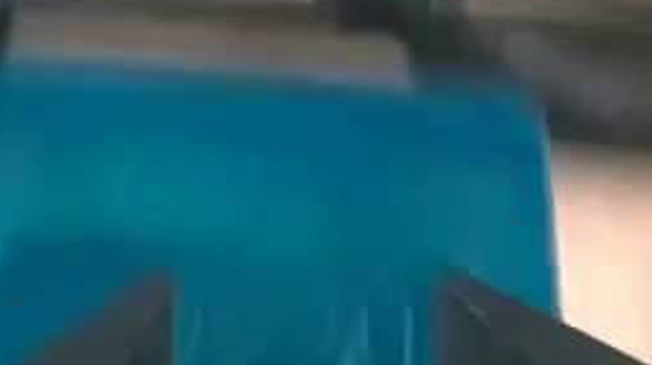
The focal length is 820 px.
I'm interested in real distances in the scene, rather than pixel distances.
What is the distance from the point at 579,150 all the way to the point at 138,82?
0.163 metres

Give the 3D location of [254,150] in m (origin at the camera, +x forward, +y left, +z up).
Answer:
(0.246, 0.022, 0.010)

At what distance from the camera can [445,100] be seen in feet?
0.757

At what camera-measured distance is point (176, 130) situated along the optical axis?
0.817 ft

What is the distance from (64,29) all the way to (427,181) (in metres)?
0.193

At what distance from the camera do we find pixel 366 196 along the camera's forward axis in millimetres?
236

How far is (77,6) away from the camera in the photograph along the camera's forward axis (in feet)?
1.148

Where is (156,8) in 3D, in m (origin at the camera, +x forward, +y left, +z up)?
(0.347, 0.074, 0.075)

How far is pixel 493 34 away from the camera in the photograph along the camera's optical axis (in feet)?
0.916

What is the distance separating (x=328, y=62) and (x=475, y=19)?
0.077 meters

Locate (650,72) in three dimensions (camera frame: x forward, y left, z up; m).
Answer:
(0.313, -0.117, 0.040)

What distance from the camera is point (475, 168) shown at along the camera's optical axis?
0.230m

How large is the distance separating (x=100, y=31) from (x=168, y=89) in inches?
4.68

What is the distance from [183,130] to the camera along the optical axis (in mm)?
249

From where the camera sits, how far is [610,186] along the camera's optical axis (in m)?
0.299

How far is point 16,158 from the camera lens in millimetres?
246

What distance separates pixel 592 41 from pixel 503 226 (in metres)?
0.143
